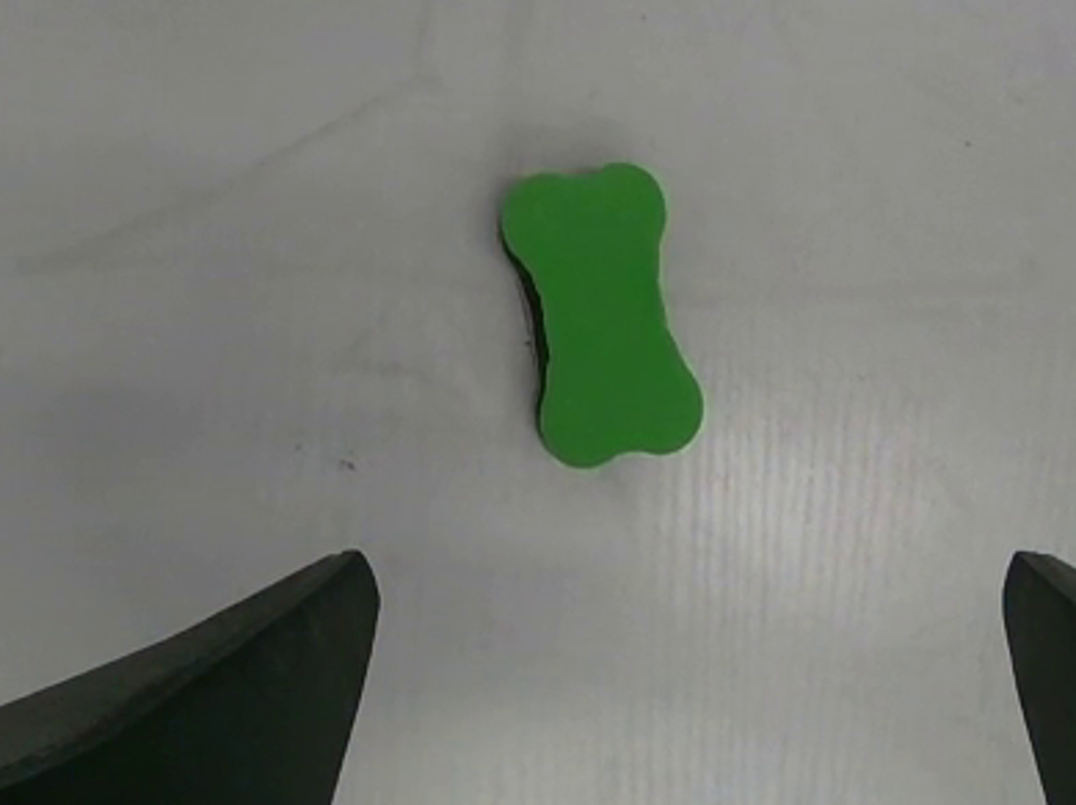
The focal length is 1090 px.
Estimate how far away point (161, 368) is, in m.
0.257
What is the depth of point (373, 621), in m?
0.149
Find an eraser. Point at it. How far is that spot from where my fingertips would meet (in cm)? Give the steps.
Where the fingertips would meet: pixel (685, 575), depth ≈ 14.9 cm
Eraser: pixel (602, 312), depth ≈ 26.2 cm
Forward = object depth - fingertip depth = 26.2 - 14.9 = 11.3 cm
Right of the fingertips ≈ -2.1 cm
Down from the fingertips ≈ -5.0 cm
Straight-line distance = sqrt(forward^2 + right^2 + down^2) = sqrt(11.3^2 + (-2.1)^2 + (-5.0)^2) = 12.5 cm
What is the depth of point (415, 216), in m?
0.269
